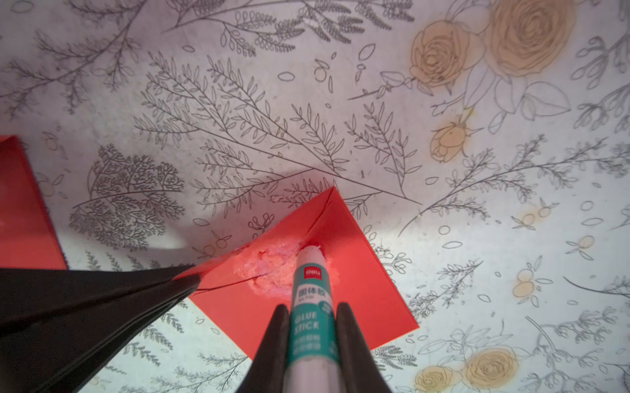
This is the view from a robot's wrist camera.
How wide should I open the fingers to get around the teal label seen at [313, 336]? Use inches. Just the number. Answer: 0.6
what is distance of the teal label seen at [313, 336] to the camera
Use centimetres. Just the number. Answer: 6.8
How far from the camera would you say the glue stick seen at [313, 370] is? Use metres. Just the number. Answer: 0.060
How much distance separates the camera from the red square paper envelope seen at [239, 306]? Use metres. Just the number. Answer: 0.147
